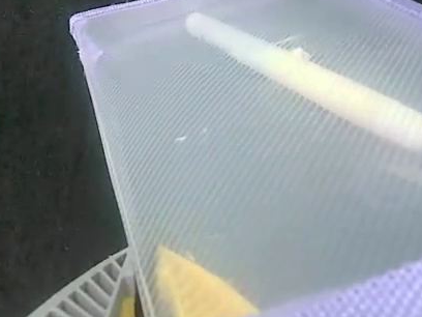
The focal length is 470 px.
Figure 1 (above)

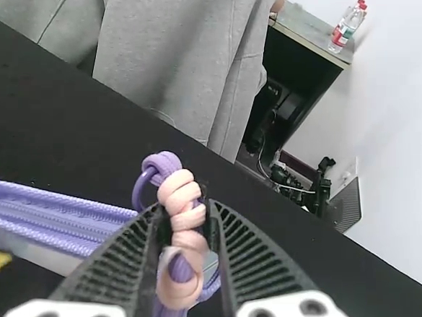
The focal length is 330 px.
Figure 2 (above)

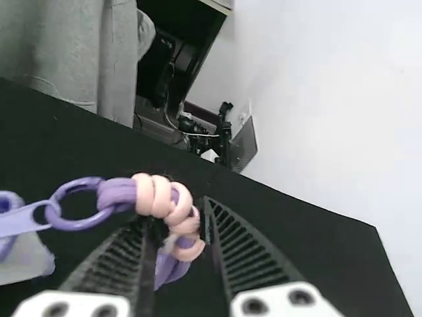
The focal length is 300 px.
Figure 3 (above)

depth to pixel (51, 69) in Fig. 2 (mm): 490
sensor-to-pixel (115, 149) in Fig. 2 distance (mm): 427
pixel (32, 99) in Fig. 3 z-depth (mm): 399
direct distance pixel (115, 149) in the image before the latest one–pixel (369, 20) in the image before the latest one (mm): 1352
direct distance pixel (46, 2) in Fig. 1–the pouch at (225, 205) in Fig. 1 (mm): 170
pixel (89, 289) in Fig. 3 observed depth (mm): 81
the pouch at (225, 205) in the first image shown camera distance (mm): 181
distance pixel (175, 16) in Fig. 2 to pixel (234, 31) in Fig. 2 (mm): 113
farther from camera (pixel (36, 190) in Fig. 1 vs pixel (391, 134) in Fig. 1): pixel (36, 190) in Fig. 1
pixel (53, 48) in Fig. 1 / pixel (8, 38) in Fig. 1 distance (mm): 25
